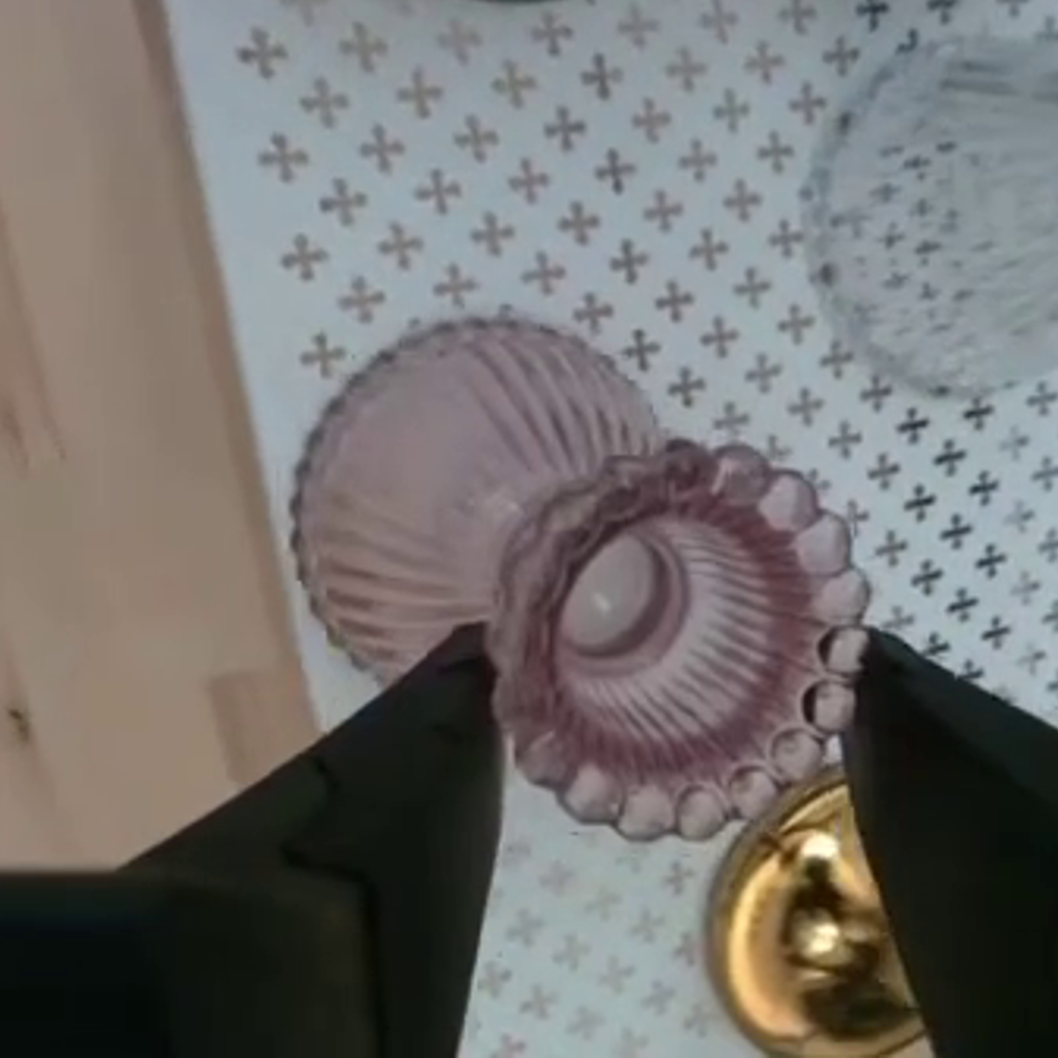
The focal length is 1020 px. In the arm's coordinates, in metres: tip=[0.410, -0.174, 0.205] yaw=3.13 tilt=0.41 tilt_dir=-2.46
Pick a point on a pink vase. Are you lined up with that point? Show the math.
Pink vase: at (736, 613)
Going straight down, the gripper lands at: (677, 668)
Error right in the image ≈ 0.000 m
Error up in the image ≈ 0.009 m
Image right, in the arm's axes = (cos(yaw), sin(yaw)) = (cos(3.13), sin(3.13)) = (-1.000, 0.012)
Image up, in the arm's axes = (-sin(yaw), cos(yaw)) = (-0.012, -1.000)
Move = error right × image right + error up × image up = 0.000 × (-1.000, 0.012) + 0.009 × (-0.012, -1.000) = (0.000, -0.009) m
New position = tip + move = (0.410, -0.174) + (0.000, -0.009) = (0.410, -0.183) m
Length of the move = √(0.000² + (-0.009)²) = 0.009 m
Lined up (within 0.02 m)? 0.009 < 0.02, so yes
